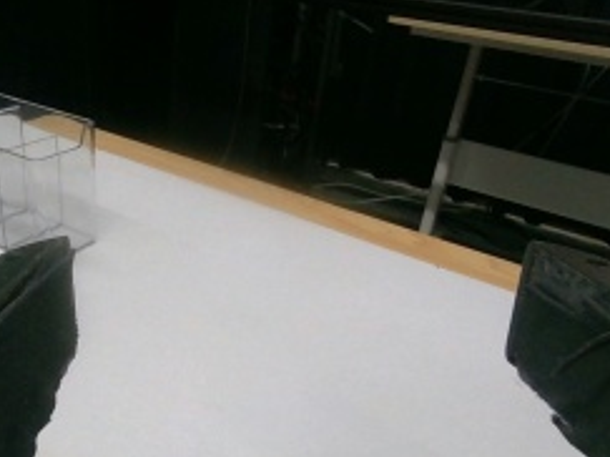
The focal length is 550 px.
### Which has the larger distance to the camera, the point at [443, 217] or the point at [71, 232]?
the point at [443, 217]

### From this vantage point, how far off is the box? Round it. Don't use digits.
thirty-six centimetres

### Check if the point at [131, 262] is closer to camera than the point at [8, 38]. True or false?
true

